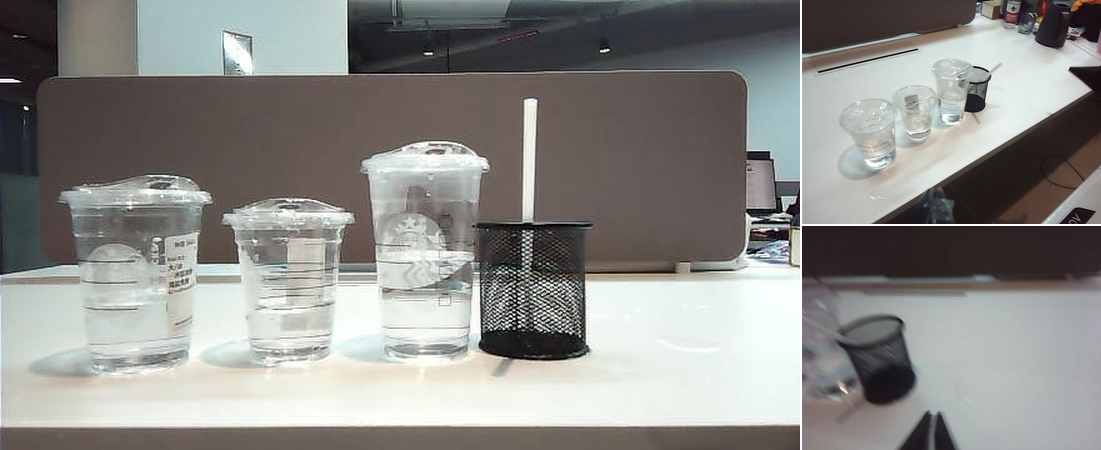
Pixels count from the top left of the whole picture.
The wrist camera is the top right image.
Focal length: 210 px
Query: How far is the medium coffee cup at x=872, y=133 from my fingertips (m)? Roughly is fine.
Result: 0.29
